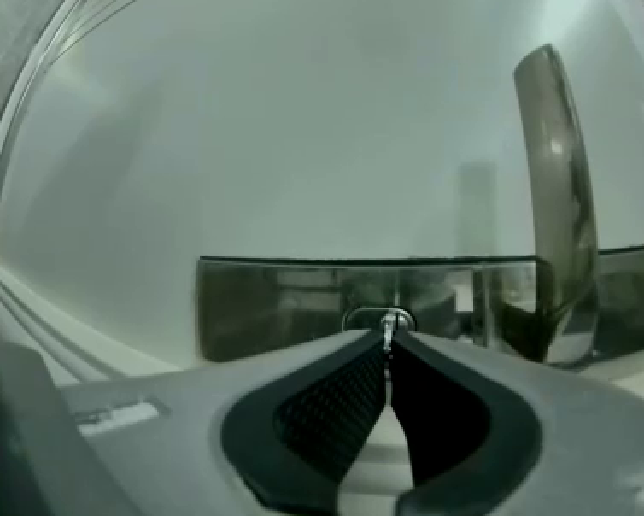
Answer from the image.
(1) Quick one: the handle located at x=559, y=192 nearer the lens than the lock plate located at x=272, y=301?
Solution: yes
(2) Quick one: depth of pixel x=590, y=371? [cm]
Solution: 9.2 cm
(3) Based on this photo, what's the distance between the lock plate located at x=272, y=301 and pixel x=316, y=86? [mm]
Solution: 143 mm
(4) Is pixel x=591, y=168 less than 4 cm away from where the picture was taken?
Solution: no
